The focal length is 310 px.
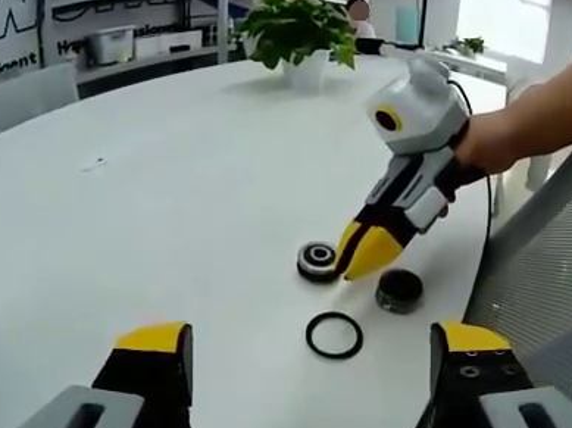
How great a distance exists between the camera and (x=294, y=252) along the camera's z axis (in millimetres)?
323

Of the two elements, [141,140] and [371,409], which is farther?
[141,140]

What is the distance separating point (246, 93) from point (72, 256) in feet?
2.277

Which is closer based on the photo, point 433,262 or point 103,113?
point 433,262

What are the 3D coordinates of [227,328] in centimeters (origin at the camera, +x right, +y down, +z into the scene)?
(-5.1, 9.6, 24.6)

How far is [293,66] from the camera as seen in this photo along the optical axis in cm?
86.3

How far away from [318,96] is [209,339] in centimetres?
75.4

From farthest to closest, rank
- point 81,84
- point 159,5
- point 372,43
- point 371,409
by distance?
point 159,5
point 81,84
point 372,43
point 371,409

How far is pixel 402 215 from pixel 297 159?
0.292 m

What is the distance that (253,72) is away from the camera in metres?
1.114

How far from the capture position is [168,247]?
324mm

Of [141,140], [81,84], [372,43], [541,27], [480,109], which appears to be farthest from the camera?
[541,27]

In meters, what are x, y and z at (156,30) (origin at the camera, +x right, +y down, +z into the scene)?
(-1.277, -1.667, 2.379)

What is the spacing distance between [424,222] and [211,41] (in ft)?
9.981

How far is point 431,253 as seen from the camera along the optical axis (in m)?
0.317

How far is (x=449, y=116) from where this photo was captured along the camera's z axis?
0.218 m

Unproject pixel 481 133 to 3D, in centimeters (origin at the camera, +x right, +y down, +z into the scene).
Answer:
(16.7, -6.7, 22.3)

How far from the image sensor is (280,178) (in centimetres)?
44.8

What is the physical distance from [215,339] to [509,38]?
5671mm

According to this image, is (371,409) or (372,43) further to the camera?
(372,43)

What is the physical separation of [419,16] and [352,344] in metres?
2.233

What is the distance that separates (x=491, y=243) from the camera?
1.088 ft

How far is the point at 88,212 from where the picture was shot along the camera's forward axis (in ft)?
1.219
